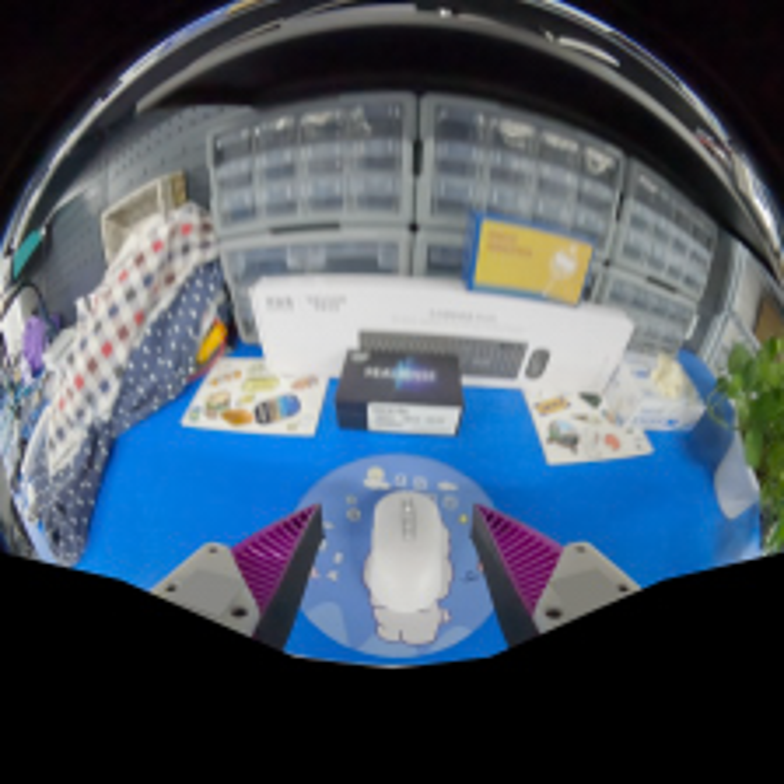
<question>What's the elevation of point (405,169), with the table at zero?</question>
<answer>Approx. 27.6 cm.</answer>
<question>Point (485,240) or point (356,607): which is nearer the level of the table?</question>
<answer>Point (356,607).</answer>
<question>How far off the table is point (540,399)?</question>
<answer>Approx. 0.0 cm.</answer>
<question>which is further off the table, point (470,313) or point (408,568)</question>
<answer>Point (470,313).</answer>
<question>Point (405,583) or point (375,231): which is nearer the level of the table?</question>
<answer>Point (405,583).</answer>
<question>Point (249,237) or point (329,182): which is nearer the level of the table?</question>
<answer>Point (249,237).</answer>
